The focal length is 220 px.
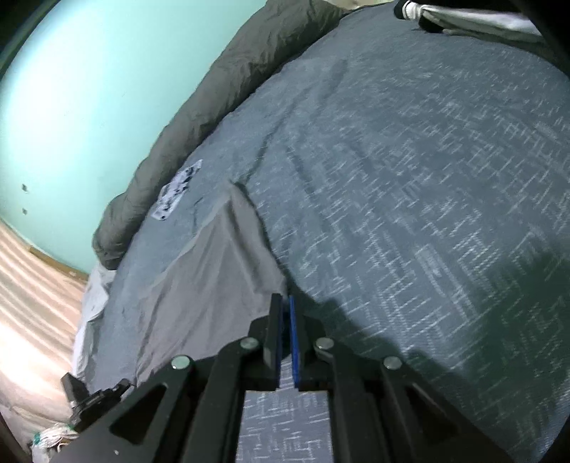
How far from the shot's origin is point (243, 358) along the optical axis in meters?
0.07

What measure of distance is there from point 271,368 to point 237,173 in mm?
328

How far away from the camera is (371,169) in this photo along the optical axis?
0.500 ft

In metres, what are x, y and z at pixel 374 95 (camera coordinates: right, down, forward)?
(0.097, -0.165, 0.187)

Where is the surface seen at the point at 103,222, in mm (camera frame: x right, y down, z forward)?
(-1055, -130, 925)

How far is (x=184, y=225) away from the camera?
0.42 metres

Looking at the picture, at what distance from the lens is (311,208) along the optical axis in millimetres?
183

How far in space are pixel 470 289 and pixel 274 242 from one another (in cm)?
15.8

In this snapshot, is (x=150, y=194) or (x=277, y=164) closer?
(x=277, y=164)

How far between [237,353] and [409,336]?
7.9 cm

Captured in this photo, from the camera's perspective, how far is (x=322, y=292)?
13.8 centimetres

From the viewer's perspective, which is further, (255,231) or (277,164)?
(277,164)

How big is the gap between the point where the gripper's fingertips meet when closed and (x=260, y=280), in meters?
0.06

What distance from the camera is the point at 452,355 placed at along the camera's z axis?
0.223ft

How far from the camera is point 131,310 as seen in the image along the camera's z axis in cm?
46.3

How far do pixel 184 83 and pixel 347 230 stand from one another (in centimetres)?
109.3

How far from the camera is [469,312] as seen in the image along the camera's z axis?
71 millimetres

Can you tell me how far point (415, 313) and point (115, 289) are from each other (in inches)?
45.01

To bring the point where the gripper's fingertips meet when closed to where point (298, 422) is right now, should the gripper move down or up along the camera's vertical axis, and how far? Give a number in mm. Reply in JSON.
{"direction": "down", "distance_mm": 66}

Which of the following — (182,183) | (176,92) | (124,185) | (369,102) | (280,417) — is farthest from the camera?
(124,185)

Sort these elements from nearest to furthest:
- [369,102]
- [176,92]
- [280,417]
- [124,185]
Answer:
[280,417] → [369,102] → [176,92] → [124,185]

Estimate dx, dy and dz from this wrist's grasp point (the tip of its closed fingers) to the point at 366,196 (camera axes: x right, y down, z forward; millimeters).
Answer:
(55, -70, 16)

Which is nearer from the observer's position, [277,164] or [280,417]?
[280,417]

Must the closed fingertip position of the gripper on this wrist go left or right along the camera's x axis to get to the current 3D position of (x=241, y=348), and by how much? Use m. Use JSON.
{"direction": "left", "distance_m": 0.019}

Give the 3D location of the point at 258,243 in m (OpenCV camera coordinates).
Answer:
(-0.027, -0.001, 0.203)

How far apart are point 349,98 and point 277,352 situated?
27.7cm

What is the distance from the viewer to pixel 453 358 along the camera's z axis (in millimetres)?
67
